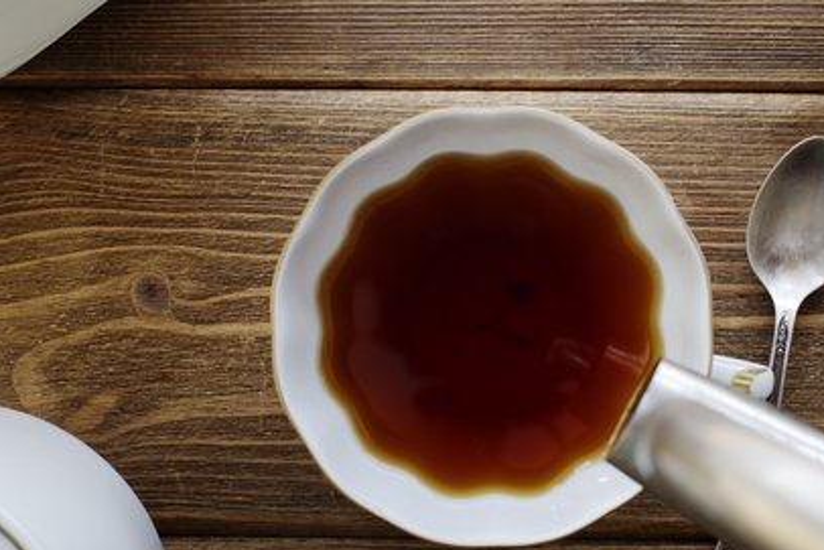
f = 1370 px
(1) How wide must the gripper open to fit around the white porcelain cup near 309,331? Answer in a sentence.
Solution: The width of the white porcelain cup near 309,331 is 10.1 cm.
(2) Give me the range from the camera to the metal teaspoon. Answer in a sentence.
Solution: The distance from the camera to the metal teaspoon is 34.2 cm.
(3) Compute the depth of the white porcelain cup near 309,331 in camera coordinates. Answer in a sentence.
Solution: The range from the camera to the white porcelain cup near 309,331 is 32.3 cm.
